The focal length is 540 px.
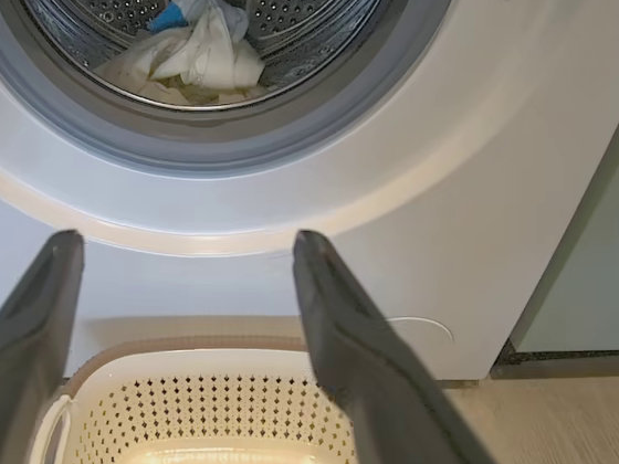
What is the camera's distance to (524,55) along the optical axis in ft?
1.239

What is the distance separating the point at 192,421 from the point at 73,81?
0.367 meters

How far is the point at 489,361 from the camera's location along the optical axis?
62.8 cm

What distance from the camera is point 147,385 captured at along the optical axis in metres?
0.524

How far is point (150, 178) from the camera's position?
424 millimetres

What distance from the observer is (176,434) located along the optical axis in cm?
57.1

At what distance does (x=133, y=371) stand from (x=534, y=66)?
41.5 cm

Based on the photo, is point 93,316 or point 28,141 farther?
point 93,316

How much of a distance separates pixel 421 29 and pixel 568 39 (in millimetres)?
88

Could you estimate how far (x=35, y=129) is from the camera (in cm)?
37.8

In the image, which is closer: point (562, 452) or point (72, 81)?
point (72, 81)

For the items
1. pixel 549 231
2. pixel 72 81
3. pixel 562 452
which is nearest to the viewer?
pixel 72 81

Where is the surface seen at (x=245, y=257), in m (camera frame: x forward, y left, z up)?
(0.476, 0.055, -0.023)

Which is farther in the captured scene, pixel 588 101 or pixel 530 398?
pixel 530 398

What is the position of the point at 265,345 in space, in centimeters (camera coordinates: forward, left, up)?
(51.7, 4.1, -10.5)

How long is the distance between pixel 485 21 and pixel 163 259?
30.7cm

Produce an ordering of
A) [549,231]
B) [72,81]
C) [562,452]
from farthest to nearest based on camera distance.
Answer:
[562,452] > [549,231] > [72,81]

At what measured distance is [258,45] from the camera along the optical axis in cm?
55.9

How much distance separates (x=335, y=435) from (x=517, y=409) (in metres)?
0.218

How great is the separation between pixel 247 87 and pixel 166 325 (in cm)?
25.2

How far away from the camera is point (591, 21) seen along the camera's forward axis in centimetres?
35.4

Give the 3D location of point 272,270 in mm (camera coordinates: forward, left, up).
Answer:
(491, 33, -34)

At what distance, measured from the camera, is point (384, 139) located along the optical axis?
42.2 cm
